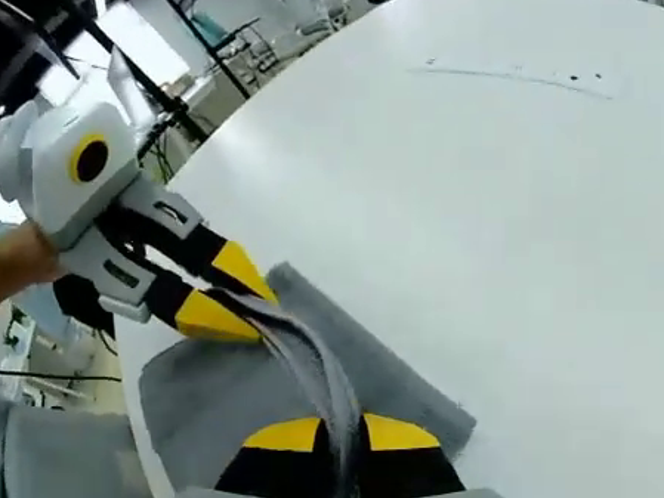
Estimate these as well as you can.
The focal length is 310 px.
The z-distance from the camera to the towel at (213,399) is 17 centimetres.
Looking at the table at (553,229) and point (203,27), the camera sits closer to the table at (553,229).
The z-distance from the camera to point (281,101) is 55 centimetres.
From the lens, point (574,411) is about 10 centimetres away.
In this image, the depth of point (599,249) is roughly 14 centimetres.
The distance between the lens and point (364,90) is 40 centimetres.
